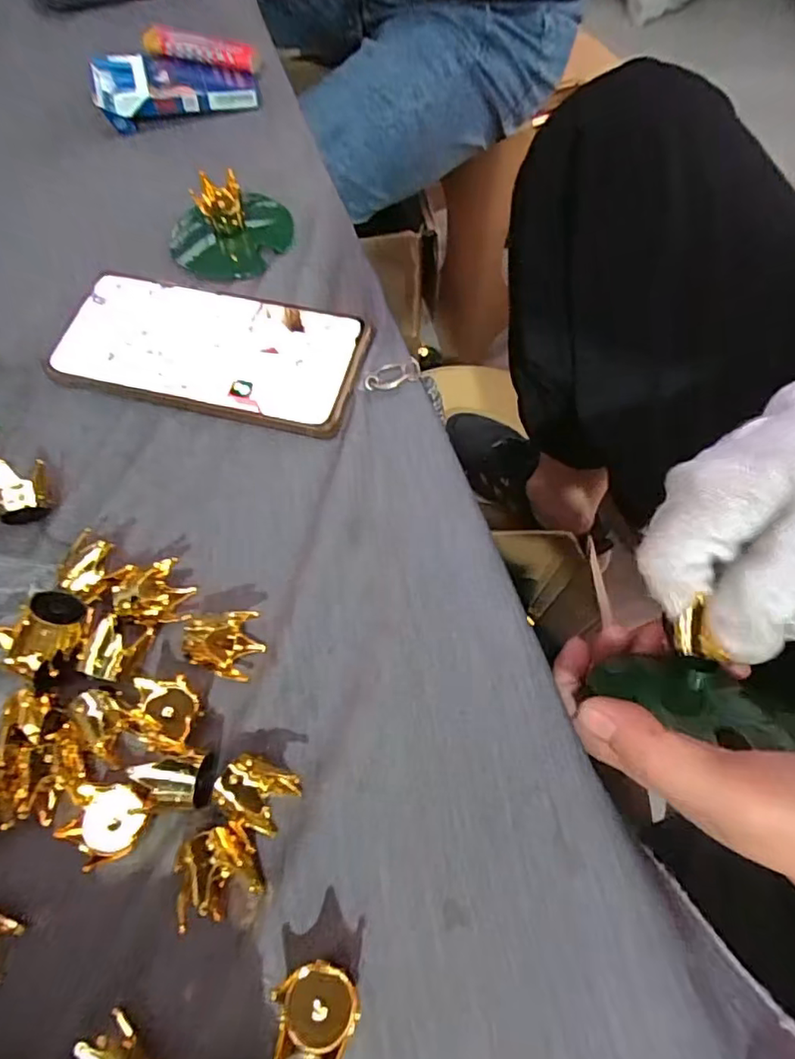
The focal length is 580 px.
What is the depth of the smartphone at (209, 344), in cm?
31.9
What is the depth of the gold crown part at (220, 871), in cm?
20.6
